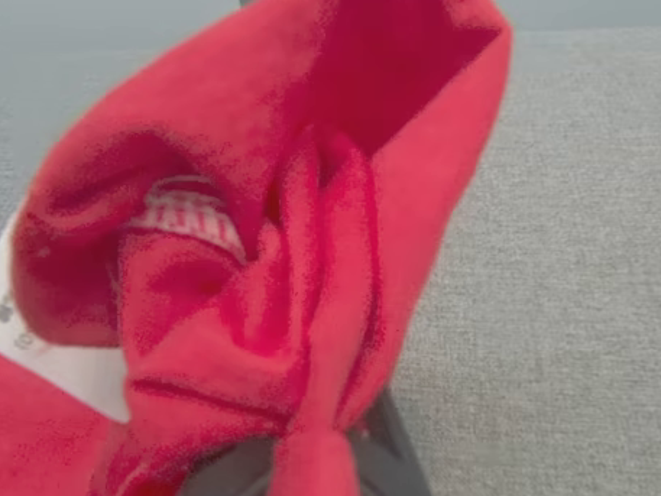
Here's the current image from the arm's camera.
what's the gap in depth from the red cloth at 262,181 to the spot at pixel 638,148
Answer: 0.181 m
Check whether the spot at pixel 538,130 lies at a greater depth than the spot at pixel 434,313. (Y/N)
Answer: Y
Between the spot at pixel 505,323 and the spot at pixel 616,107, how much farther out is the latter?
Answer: 0.085 m
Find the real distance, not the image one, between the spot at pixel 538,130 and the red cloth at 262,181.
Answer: 0.219 m
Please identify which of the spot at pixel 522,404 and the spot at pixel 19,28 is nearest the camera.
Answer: the spot at pixel 522,404
